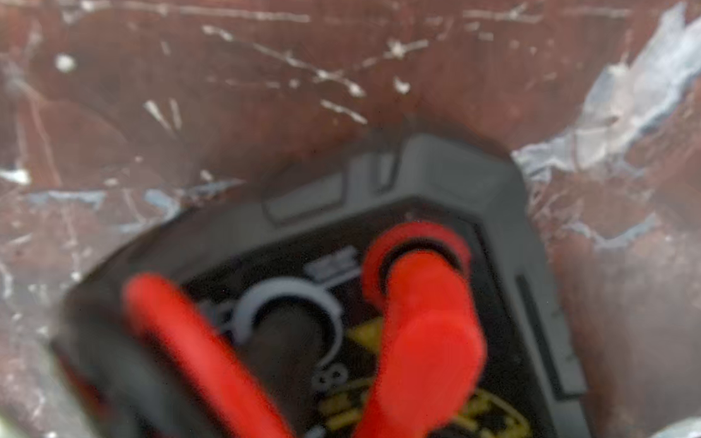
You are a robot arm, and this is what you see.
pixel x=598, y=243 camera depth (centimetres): 7.6
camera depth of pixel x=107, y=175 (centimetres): 8.2
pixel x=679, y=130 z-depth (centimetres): 6.8
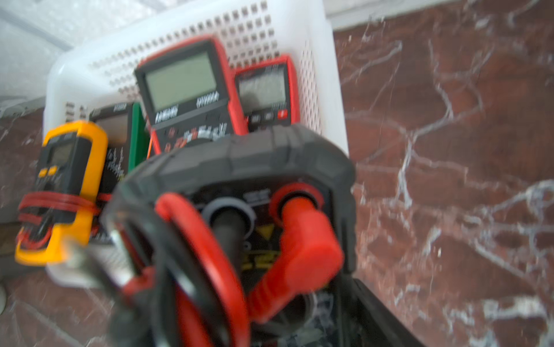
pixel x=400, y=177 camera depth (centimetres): 23.7
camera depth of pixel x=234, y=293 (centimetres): 5.0
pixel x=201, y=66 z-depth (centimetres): 17.5
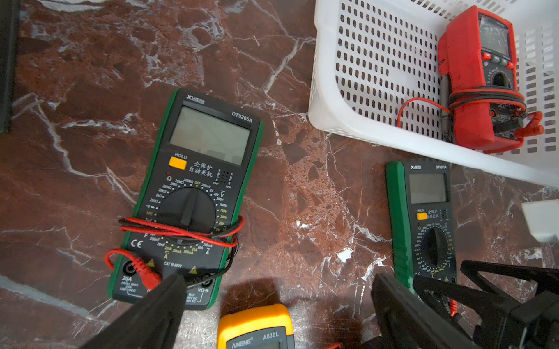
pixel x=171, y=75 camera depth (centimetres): 19.7
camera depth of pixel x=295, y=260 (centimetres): 21.8
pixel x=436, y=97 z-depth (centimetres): 28.9
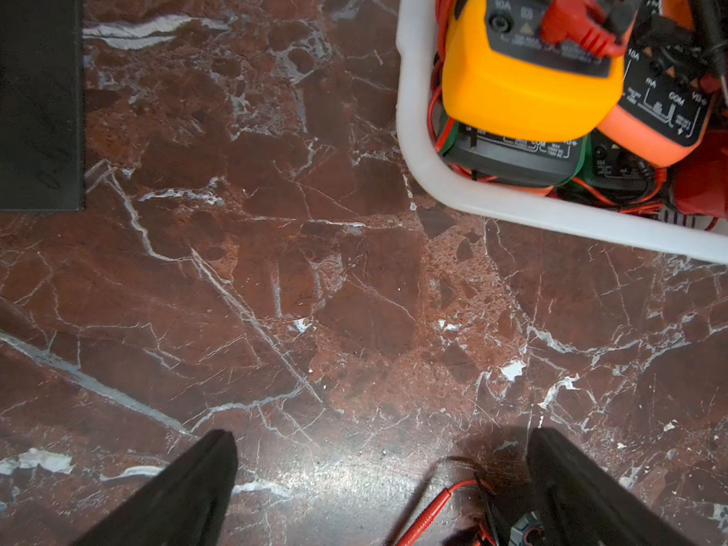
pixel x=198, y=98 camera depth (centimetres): 22.7
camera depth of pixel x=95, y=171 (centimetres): 22.0
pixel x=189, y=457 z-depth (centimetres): 8.2
